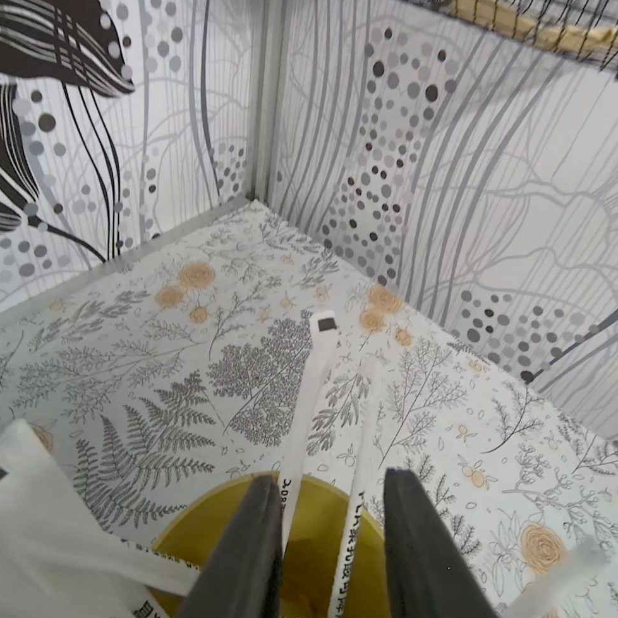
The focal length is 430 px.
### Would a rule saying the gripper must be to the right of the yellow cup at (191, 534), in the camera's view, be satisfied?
yes

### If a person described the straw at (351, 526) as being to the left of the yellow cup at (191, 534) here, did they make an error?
yes

